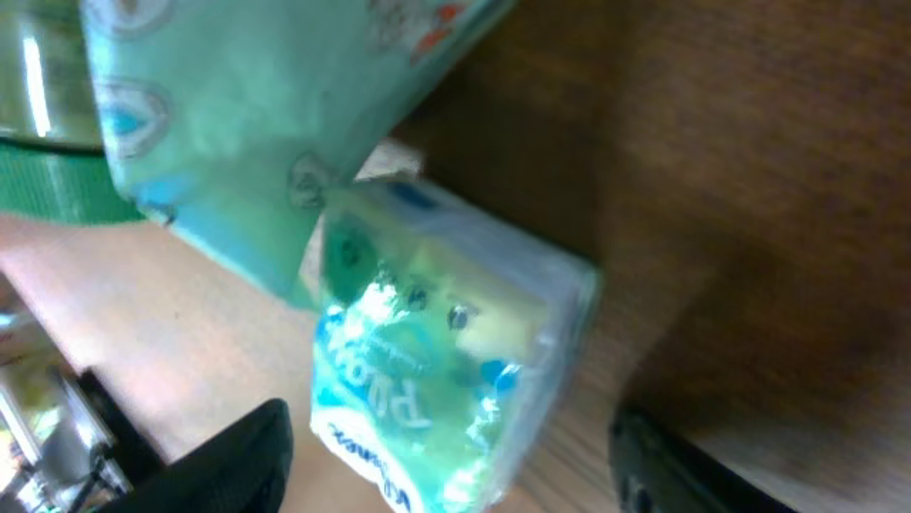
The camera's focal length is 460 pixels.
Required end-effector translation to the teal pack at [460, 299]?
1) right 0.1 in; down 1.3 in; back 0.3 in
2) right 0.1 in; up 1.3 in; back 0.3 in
2

